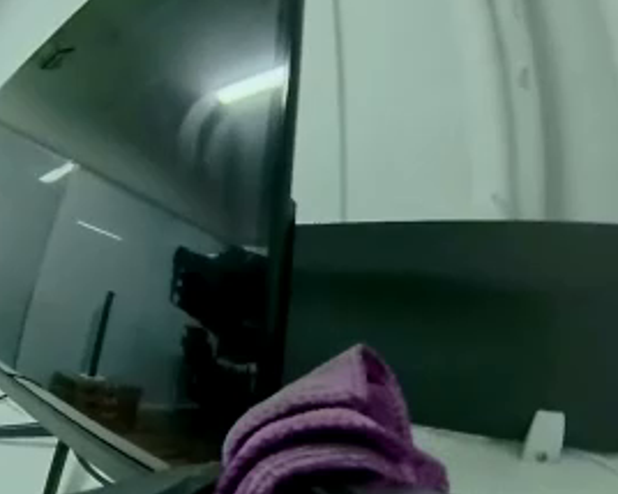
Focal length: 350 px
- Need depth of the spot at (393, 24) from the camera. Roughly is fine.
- 54 cm
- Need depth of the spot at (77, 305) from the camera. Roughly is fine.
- 18 cm
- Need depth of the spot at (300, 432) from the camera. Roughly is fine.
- 9 cm
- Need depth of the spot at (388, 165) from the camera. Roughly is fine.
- 54 cm
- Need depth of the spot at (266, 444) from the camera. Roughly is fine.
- 9 cm
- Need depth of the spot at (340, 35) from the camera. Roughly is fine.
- 58 cm
